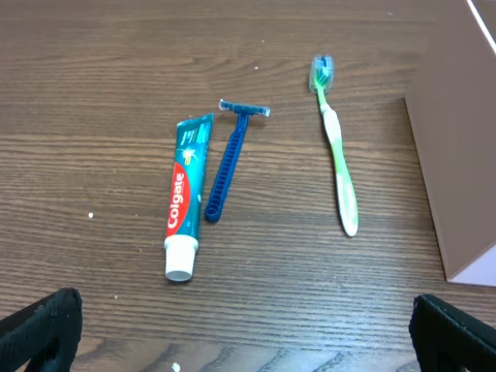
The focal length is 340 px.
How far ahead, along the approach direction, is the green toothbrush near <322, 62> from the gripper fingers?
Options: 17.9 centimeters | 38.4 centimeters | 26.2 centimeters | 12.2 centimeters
26.2 centimeters
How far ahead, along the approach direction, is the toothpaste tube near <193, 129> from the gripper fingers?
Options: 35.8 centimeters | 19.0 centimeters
19.0 centimeters
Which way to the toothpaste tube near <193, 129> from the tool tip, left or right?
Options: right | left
left
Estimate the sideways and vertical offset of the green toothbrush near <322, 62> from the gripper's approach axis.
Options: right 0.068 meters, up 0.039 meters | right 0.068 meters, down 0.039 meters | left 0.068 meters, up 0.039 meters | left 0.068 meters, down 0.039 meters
right 0.068 meters, up 0.039 meters
